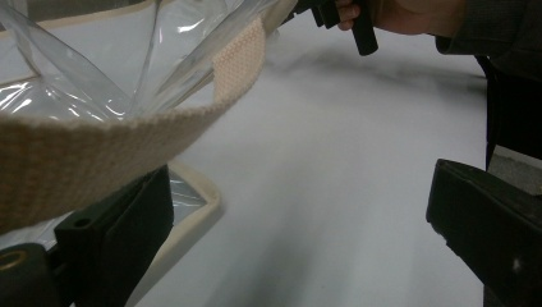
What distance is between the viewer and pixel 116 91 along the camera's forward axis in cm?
26.2

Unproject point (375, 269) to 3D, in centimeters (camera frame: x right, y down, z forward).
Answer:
(5.9, 6.5, 15.6)

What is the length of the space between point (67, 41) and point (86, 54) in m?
0.045

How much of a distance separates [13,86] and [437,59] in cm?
52.0

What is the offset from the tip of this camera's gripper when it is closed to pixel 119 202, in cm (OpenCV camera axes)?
(-4.6, 0.4, -4.8)

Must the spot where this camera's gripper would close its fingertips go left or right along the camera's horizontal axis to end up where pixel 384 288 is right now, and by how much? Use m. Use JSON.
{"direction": "right", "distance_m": 0.051}

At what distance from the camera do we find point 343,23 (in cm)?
31.5

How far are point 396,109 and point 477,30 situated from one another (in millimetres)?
126

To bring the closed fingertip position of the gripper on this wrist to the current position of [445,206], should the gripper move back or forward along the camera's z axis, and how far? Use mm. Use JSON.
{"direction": "back", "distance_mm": 33}

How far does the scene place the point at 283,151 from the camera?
0.222 m

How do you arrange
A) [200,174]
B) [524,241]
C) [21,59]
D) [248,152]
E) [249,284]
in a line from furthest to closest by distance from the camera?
[21,59], [248,152], [200,174], [249,284], [524,241]

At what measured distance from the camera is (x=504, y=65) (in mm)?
320

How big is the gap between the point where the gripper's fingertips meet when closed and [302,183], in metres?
0.087

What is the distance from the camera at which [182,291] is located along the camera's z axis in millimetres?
136

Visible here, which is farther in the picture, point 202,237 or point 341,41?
point 341,41

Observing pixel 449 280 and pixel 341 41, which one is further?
pixel 341 41

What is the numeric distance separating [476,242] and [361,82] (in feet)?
0.936

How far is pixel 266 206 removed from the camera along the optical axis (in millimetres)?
180

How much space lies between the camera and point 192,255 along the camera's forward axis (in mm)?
150

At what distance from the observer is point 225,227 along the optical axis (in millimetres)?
165

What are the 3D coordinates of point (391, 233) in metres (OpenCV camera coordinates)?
(0.076, 0.050, 0.175)

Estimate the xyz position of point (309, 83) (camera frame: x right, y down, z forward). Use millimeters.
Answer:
(44, -79, 313)

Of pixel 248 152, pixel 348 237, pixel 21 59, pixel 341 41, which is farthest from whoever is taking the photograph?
pixel 341 41

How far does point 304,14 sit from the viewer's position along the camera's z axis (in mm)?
503

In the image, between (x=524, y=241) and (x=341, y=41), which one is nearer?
(x=524, y=241)

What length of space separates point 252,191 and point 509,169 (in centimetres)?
174.1

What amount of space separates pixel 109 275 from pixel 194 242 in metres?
0.097
